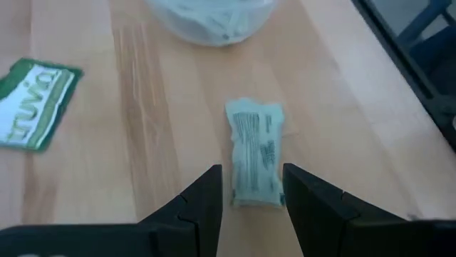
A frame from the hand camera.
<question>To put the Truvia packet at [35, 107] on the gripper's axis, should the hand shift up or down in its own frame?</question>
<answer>Up</answer>
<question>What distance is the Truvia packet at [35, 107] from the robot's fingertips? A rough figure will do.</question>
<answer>About 5 in</answer>
